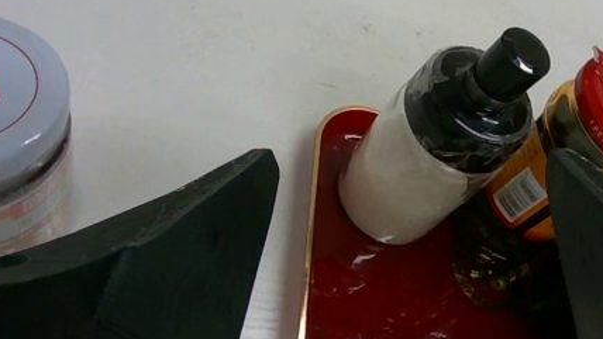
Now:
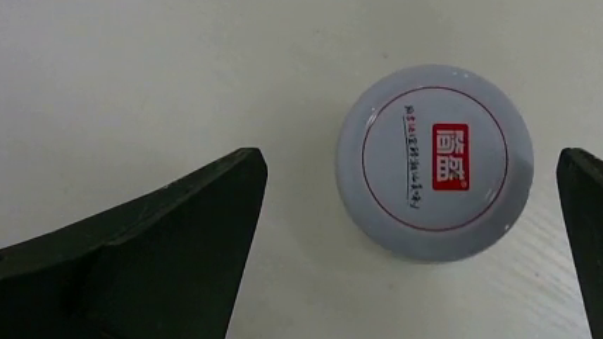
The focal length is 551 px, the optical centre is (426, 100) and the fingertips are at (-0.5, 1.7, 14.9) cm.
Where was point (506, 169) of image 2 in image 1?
[37, 88]
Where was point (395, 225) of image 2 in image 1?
out of view
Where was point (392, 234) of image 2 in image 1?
out of view
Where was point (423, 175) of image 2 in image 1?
out of view
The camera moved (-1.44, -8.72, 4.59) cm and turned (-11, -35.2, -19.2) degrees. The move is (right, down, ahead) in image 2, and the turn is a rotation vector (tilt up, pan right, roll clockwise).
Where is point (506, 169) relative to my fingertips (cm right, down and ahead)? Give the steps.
In image 1: (37, 88)
Lens distortion: small
Without the rotation = (37, 88) rotated by (11, 35.2, 19.2) degrees = (453, -66)
Disparity in y = -66 - 169 = -235 px
Pixels from centre = -66 - 100 = -166 px
Depth = (focal length * move down - pixels from centre * move ahead) / disparity = (551 * (-8.72) - (-166) * 4.59) / (-235) = (-4804.72 - (-761.94)) / (-235) = -4042.78 / (-235) = 17.2 cm
Right of the camera = (x - centre x) * depth / focal length = (506 - 426) * 17.2 / 551 = 2.5 cm
Down from the camera = (y - centre y) * depth / focal length = (169 - 100) * 17.2 / 551 = 2.2 cm
From the fingertips = (right, down, depth) - fingertips = (2.5, 2.2, 17.2) - (-0.5, 1.7, 14.9) = (3.0, 0.5, 2.3) cm
Is that point where the fingertips would close? no
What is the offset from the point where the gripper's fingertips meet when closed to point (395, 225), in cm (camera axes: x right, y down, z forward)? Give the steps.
In image 1: out of view, so can't triangulate
Estimated depth ~ 16.2 cm
Right of the camera = (x - centre x) * depth / focal length = (395 - 426) * 16.2 / 551 = -0.9 cm
Down from the camera = (y - centre y) * depth / focal length = (225 - 100) * 16.2 / 551 = 3.7 cm
From the fingertips = (right, down, depth) - fingertips = (-0.9, 3.7, 16.2) - (-0.5, 1.7, 14.9) = (-0.4, 2.0, 1.3) cm
Is that point where the fingertips would close? no
